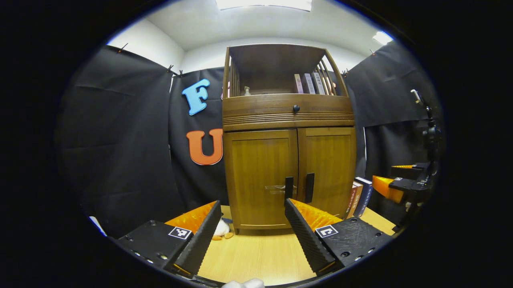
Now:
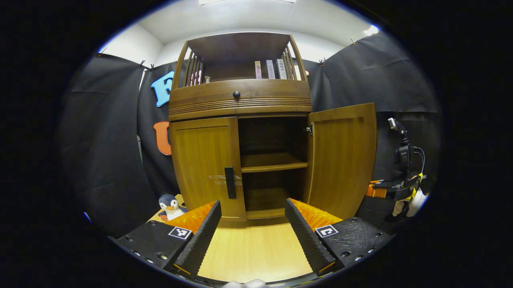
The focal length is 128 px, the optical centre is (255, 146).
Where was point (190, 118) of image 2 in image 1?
[249, 129]
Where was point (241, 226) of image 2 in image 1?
[286, 233]
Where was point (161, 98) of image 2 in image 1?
[194, 106]
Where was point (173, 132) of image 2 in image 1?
[229, 142]
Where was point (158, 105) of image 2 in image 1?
[190, 113]
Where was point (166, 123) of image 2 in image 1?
[201, 132]
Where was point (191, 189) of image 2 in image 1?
[243, 199]
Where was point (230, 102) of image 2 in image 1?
[289, 115]
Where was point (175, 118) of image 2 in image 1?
[231, 128]
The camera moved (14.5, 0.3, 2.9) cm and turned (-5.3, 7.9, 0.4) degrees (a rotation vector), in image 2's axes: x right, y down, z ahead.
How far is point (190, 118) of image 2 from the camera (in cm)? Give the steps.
Match in image 1: (249, 129)
Lens distortion: too large to triangulate
Depth ≈ 39.9 cm
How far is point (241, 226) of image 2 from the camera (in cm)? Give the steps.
Match in image 1: (286, 233)
Lens distortion: too large to triangulate
Depth ≈ 53.3 cm
